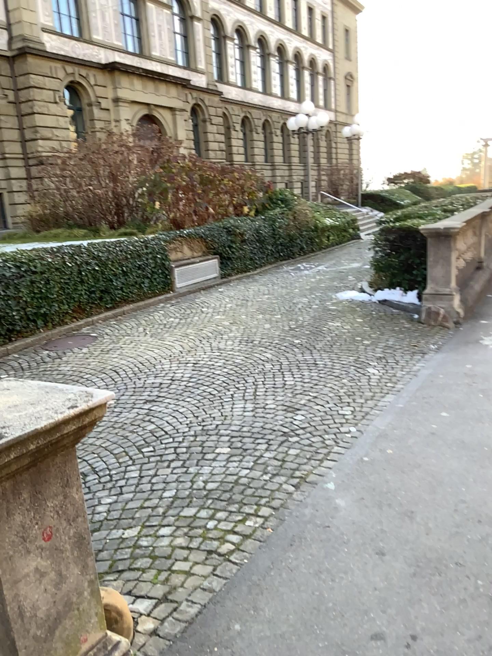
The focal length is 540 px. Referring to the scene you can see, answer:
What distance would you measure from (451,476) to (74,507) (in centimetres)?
238

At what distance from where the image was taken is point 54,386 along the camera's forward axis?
1702mm

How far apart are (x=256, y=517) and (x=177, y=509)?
1.59 feet

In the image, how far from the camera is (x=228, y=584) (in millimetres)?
2396

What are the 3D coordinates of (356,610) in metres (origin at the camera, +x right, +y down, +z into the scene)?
(0.45, 1.18, 2.21)

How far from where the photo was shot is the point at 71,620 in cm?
173

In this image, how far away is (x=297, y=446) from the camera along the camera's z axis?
3852mm

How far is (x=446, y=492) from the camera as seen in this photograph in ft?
10.1

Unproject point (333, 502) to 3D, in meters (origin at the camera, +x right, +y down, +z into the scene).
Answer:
(0.49, 1.02, 3.03)

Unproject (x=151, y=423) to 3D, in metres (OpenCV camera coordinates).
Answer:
(-0.80, 0.88, 4.64)

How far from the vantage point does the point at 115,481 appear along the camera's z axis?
3590 mm

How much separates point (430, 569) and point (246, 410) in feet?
7.92

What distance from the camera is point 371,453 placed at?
3.61 meters

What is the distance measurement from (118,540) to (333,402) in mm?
2346

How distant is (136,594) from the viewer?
2.35 meters

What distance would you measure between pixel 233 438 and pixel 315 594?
187 cm

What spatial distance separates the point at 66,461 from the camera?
1.68 metres
